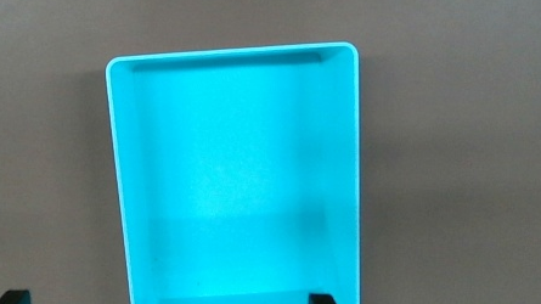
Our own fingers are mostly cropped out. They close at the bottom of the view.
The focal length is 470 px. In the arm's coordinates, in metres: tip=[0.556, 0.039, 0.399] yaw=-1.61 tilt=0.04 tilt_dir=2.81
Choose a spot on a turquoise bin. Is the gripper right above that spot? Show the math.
Turquoise bin: at (235, 141)
Going straight down, the gripper lands at: (196, 131)
Error right in the image ~ 0.045 m
Error up in the image ~ -0.013 m
Image right, in the arm's axes = (cos(yaw), sin(yaw)) = (cos(-1.61), sin(-1.61)) = (-0.039, -0.999)
Image up, in the arm's axes = (-sin(yaw), cos(yaw)) = (0.999, -0.039)
Move = error right * image right + error up * image up = 0.045 * (-0.039, -0.999) + (-0.013) * (0.999, -0.039) = (-0.015, -0.044) m
Goal = tip + move = (0.556, 0.039) + (-0.015, -0.044) = (0.541, -0.005) m
Length of the move = sqrt((-0.015)**2 + (-0.044)**2) = 0.046 m
Lined up (within 0.02 m)? 0.046 >= 0.02, so no
